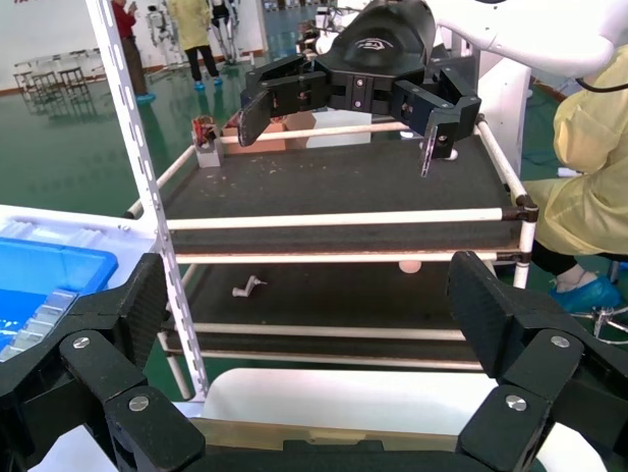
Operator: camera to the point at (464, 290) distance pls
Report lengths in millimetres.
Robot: 148 mm
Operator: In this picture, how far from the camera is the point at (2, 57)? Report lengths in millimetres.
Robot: 5081 mm
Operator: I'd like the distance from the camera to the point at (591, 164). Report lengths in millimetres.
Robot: 1243 mm
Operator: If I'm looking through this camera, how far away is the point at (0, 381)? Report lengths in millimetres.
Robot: 89 mm
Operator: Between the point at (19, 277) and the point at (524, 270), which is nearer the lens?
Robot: the point at (19, 277)
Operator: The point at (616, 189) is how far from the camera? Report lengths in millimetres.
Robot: 1225 mm
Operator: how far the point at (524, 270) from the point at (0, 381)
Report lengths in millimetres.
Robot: 1129 mm
